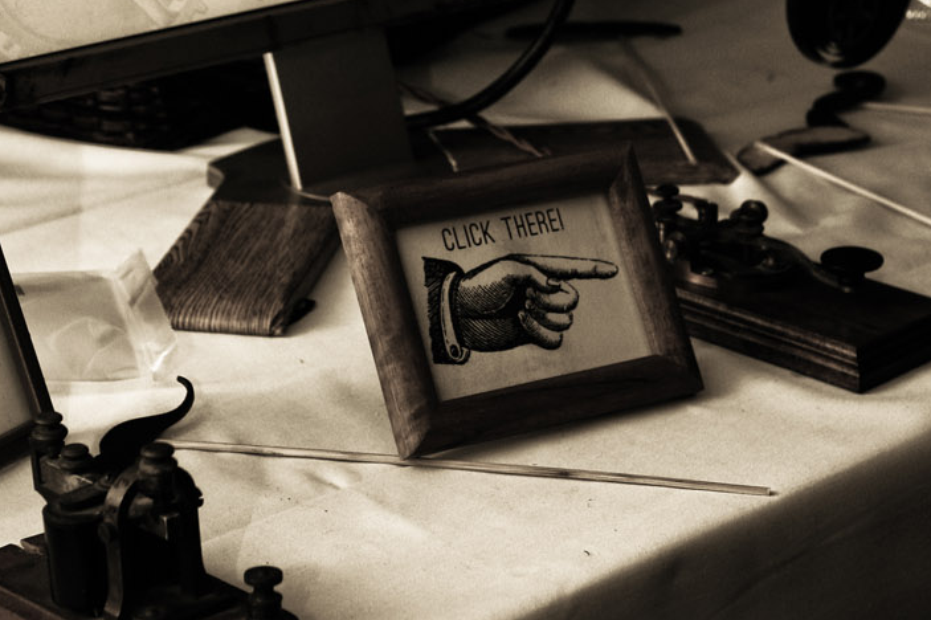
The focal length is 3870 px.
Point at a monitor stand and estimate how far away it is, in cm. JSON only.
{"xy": [359, 145], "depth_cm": 186.7}
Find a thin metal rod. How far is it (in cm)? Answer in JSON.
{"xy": [468, 463], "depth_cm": 164.5}
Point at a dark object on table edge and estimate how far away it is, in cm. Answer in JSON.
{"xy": [126, 576], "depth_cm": 149.9}
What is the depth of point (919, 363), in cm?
173.4
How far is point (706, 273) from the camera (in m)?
1.770
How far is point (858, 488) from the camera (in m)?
1.656
